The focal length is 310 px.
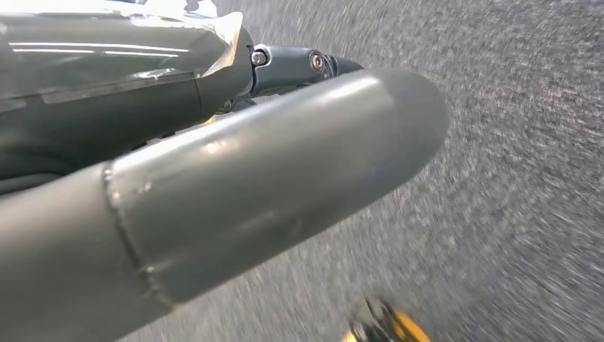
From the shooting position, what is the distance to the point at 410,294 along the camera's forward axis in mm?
450

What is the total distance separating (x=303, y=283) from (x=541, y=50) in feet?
1.648

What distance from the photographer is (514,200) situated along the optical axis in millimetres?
377

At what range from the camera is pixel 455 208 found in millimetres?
420

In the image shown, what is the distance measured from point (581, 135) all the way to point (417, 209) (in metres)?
0.205

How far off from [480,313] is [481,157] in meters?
0.201

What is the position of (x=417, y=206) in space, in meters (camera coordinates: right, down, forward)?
(0.170, 0.049, 0.453)

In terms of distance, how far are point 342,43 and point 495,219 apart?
1.253ft

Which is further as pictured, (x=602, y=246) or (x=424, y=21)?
(x=424, y=21)

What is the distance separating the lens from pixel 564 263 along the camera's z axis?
1.124 ft

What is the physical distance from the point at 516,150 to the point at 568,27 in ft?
0.491

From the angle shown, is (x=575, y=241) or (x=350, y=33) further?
(x=350, y=33)

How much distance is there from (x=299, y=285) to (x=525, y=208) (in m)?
0.389

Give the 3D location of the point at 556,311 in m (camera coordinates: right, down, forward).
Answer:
(0.287, 0.156, 0.344)

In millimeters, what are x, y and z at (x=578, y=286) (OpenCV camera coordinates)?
(302, 124, 335)

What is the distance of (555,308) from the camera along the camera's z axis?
345mm

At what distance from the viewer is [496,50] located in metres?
0.401

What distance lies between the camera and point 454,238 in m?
0.417

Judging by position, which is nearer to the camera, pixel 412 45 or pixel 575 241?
pixel 575 241

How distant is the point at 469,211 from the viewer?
0.409m

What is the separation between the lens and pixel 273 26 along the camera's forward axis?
26.85 inches
